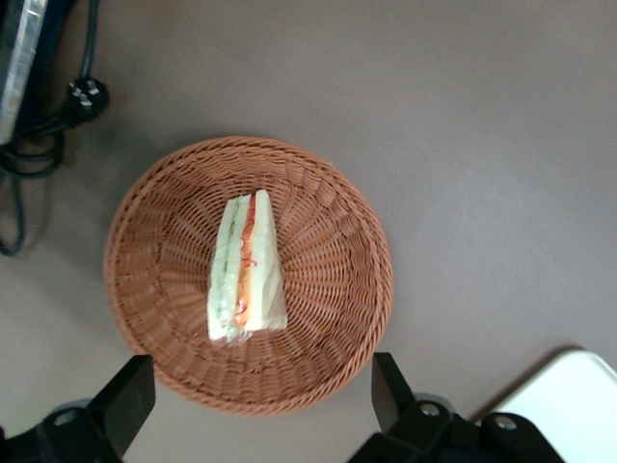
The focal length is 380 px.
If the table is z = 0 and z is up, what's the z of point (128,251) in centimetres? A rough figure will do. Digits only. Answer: 4
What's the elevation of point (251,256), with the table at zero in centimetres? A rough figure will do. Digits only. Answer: 9
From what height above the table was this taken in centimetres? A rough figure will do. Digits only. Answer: 41
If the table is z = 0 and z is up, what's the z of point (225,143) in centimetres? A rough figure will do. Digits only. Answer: 5
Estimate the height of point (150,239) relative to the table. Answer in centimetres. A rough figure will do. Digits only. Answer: 2
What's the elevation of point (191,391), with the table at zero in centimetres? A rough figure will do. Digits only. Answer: 5
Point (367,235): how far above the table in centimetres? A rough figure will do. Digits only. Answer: 6
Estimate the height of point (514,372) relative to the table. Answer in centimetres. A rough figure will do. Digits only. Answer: 0
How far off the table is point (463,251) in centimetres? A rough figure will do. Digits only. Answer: 0
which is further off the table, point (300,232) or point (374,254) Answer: point (374,254)
